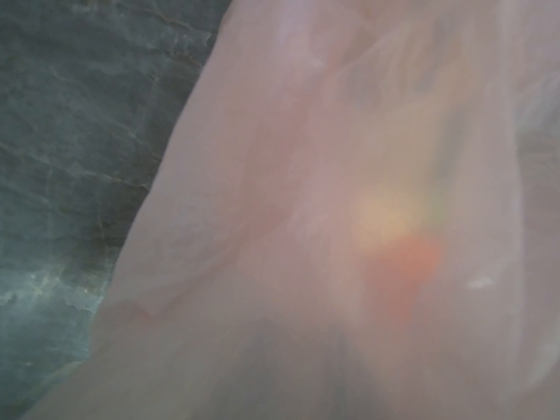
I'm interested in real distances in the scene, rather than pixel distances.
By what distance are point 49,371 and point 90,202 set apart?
7.4cm

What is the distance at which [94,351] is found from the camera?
4.73 inches

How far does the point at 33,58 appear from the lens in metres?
0.095

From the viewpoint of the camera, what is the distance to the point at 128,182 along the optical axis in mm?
114

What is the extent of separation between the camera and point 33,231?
10.5 centimetres

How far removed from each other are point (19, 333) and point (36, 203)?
52mm

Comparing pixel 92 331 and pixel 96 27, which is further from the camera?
pixel 92 331

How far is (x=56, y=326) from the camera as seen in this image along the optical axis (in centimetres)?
11.5

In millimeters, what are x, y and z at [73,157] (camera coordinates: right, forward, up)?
(-86, 105, 21)

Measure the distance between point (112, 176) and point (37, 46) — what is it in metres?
0.050

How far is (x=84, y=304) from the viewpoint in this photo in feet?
0.383

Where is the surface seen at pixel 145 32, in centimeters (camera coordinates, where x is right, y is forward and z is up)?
(-5.8, 10.5, 7.3)

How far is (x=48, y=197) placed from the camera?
0.344 feet

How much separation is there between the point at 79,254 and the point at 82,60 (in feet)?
0.251

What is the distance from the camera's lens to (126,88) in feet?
0.351

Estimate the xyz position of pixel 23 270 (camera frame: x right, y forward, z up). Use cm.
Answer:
(-10.5, 10.7, -2.3)

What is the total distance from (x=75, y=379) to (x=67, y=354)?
0.038ft

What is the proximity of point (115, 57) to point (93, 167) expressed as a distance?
1.76 inches

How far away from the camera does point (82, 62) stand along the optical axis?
0.100 m
